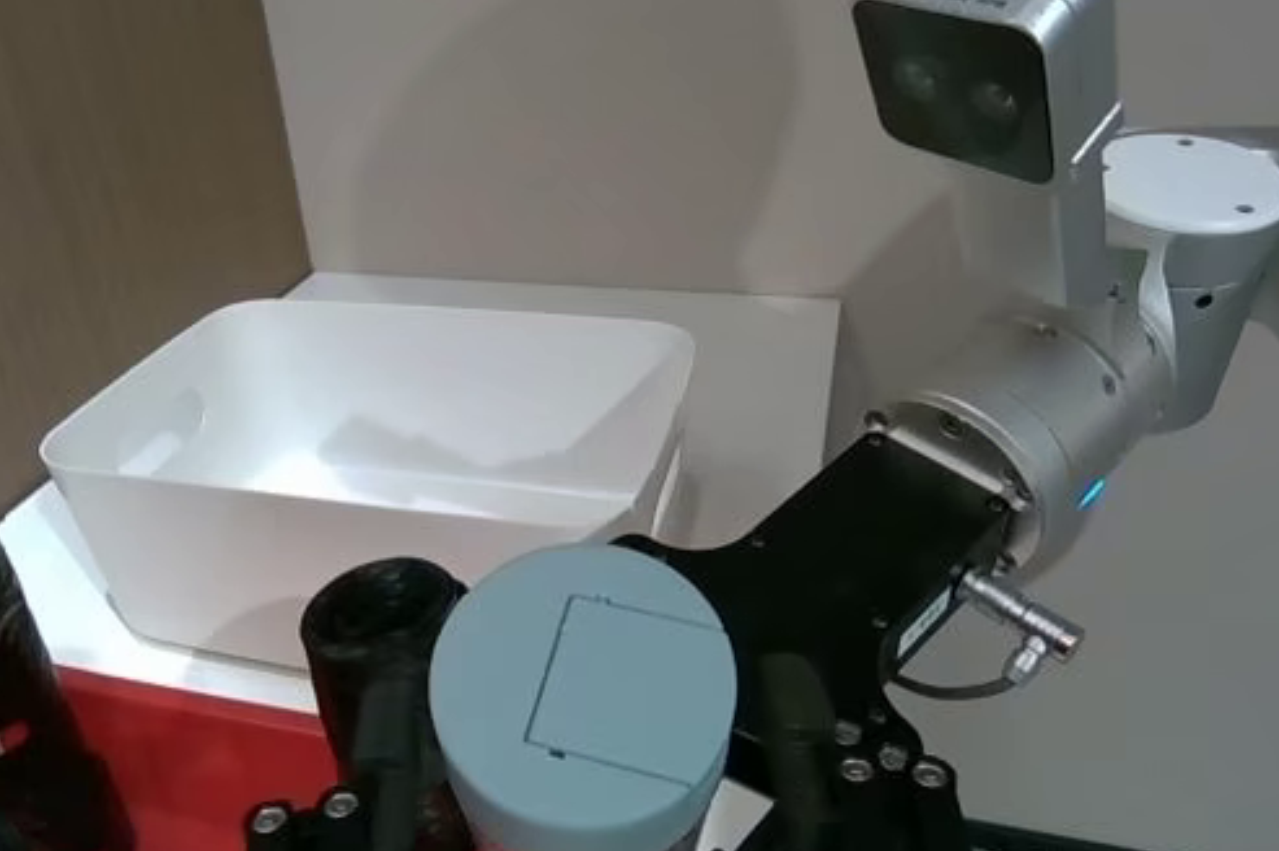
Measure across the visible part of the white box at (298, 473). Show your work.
Physical span: about 32.1 cm
Edges: (93, 553), (674, 327)
Span in the image = sqrt((674 - 93)^2 + (553 - 327)^2) = 623 px
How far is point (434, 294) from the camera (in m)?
0.90
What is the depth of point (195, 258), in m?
0.81
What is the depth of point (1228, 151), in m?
0.30
